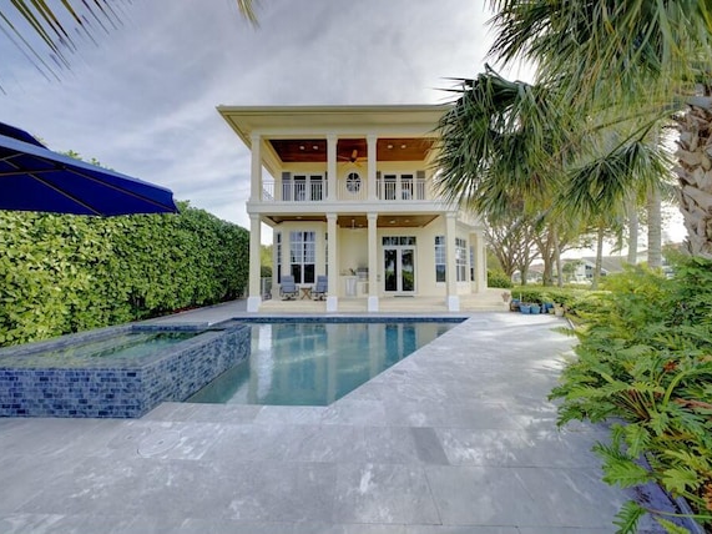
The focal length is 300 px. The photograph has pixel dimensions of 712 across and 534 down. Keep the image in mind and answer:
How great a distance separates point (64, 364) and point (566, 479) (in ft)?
16.0

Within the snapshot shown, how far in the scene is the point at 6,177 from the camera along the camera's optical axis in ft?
9.31

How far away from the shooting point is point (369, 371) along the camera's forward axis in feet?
18.0

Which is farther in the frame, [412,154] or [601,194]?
[412,154]

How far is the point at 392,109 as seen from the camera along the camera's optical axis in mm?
10570

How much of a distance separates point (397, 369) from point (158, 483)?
3.35 meters

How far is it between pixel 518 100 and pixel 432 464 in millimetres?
4361

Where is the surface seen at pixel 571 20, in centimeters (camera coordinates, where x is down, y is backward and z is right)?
(-223, -277, 196)

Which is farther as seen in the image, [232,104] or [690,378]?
[232,104]

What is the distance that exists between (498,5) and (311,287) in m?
12.1

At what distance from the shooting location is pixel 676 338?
2.18 m

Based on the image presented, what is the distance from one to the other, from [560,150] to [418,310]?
755cm

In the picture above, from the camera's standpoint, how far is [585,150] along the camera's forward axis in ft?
16.0

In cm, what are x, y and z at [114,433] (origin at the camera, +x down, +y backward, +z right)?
(157, -284, -228)

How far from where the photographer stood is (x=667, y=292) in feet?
9.18

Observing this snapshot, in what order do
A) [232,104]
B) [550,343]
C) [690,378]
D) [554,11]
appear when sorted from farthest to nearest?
1. [232,104]
2. [550,343]
3. [554,11]
4. [690,378]

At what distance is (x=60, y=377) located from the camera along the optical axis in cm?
321

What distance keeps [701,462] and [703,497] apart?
0.59 ft

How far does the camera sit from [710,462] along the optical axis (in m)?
1.57

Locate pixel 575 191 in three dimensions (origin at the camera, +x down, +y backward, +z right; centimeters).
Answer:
(-127, -517, 371)

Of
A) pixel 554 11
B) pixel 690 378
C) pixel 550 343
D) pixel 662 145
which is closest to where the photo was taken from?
pixel 690 378

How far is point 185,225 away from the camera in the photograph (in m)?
10.5

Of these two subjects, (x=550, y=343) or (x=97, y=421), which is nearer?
(x=97, y=421)
